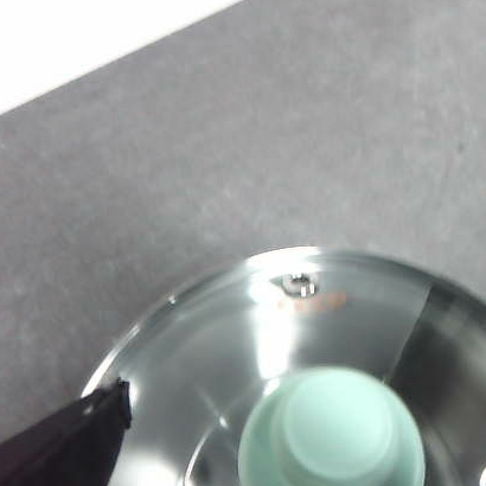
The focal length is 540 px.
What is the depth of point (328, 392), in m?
0.13
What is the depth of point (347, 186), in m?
0.41
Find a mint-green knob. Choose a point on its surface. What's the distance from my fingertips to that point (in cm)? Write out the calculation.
Where the fingertips would meet: at (321, 393), depth ≈ 12.3 cm
Mint-green knob: at (333, 455), depth ≈ 12.5 cm
Forward = object depth - fingertip depth = 12.5 - 12.3 = 0.2 cm
Right of the fingertips ≈ 0.3 cm
Down from the fingertips ≈ 1.5 cm
Distance = √(forward² + right² + down²) = √(0.2² + 0.3² + 1.5²) = 1.5 cm
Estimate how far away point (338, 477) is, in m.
0.12
